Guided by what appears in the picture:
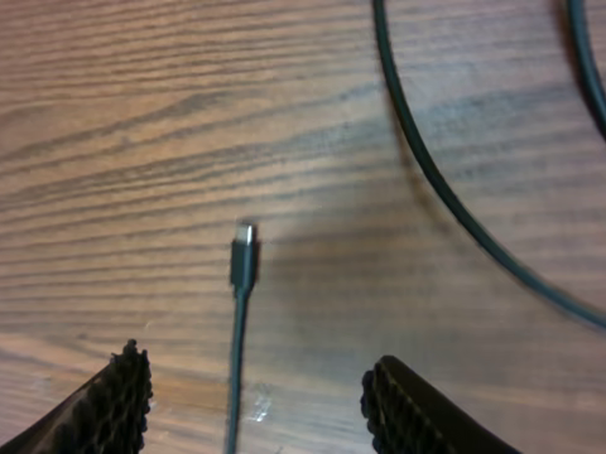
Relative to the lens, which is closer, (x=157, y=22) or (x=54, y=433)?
(x=54, y=433)

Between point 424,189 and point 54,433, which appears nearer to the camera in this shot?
point 54,433

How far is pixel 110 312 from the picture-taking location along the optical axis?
19.8cm

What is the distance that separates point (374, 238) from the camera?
6.70 inches

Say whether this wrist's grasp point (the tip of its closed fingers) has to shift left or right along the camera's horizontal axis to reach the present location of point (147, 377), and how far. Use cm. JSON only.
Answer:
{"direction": "left", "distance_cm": 2.6}

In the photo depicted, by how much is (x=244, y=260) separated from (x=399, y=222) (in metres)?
0.07

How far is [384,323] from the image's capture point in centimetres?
17.3

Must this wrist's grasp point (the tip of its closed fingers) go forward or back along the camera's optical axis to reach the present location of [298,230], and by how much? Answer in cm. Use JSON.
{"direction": "forward", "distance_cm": 8.1}

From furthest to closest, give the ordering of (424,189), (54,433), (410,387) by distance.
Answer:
(424,189)
(410,387)
(54,433)

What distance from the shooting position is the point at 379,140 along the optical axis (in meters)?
0.17

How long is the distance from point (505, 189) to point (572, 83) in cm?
4.2

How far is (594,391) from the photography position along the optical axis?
6.35 inches

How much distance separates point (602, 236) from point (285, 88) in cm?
13.1

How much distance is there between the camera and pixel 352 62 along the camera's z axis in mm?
165

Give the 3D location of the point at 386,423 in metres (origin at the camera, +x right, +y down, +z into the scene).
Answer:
(0.018, 0.042, 0.089)

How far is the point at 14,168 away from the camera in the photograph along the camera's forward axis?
0.657 ft

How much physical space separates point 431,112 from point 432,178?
0.03 metres

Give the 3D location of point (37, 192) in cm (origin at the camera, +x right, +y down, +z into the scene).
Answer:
(-13.6, -1.8, 19.9)

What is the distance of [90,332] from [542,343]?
0.20 meters

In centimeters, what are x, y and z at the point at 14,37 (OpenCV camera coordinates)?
(-14.5, -9.6, 19.3)

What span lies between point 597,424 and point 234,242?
0.16 meters

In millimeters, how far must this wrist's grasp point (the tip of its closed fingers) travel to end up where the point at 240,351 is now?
96

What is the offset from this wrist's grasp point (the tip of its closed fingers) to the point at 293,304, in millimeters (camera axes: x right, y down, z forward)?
(4, 0, 85)

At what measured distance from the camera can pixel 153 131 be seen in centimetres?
18.4

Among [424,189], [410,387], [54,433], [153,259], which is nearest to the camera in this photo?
[54,433]

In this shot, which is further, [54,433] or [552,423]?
[552,423]

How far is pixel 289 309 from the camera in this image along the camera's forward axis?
0.590 ft
